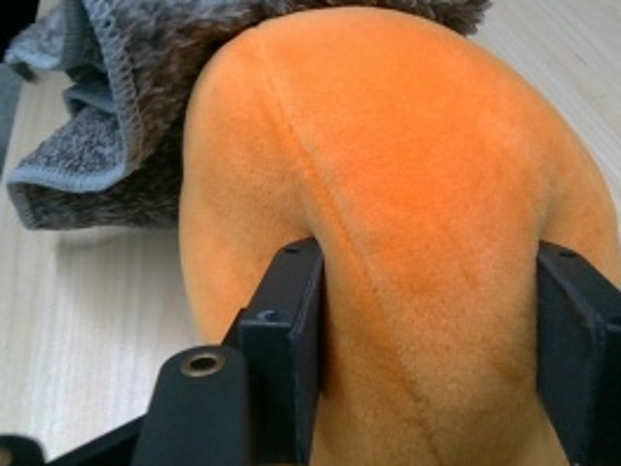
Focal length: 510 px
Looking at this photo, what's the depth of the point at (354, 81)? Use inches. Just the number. 3.9
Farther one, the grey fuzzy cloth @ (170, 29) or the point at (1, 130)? point at (1, 130)
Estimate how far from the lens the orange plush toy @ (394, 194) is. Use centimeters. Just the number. 8.7
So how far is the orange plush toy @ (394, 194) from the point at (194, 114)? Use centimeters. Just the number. 5.7
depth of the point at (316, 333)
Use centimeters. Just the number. 8.4
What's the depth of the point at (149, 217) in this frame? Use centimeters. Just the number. 20.0
